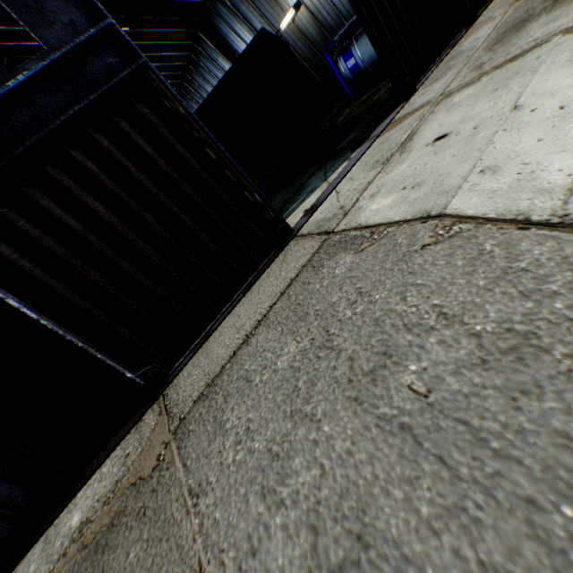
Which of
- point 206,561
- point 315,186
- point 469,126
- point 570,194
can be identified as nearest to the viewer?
point 206,561

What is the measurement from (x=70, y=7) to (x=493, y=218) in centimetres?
722

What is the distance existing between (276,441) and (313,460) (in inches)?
19.1

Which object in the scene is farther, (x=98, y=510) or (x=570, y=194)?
(x=98, y=510)

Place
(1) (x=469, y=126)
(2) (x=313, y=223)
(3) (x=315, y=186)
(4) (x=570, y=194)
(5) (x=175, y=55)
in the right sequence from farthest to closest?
1. (5) (x=175, y=55)
2. (3) (x=315, y=186)
3. (2) (x=313, y=223)
4. (1) (x=469, y=126)
5. (4) (x=570, y=194)

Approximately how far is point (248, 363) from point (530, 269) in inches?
138

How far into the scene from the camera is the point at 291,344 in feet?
12.6

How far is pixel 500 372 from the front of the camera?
219 cm

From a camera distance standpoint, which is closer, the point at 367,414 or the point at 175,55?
the point at 367,414

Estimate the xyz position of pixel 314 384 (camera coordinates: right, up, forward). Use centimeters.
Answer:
(30, -104, 304)

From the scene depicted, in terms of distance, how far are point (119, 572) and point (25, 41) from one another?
96.6 feet

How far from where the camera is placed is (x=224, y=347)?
5195 millimetres

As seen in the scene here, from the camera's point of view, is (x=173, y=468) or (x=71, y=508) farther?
(x=71, y=508)

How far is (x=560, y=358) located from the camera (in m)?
2.16

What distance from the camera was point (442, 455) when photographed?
206cm

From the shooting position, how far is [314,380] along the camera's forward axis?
3082 millimetres

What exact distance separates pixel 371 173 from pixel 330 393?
5.20m

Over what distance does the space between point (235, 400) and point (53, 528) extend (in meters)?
4.23

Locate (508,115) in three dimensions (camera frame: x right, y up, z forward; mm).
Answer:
(3215, 2478, 4141)

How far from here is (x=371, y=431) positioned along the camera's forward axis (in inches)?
94.8

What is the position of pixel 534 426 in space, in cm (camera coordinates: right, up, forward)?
(165, -93, 190)

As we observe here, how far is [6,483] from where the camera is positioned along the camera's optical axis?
16.1 feet

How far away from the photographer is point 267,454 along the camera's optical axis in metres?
2.82
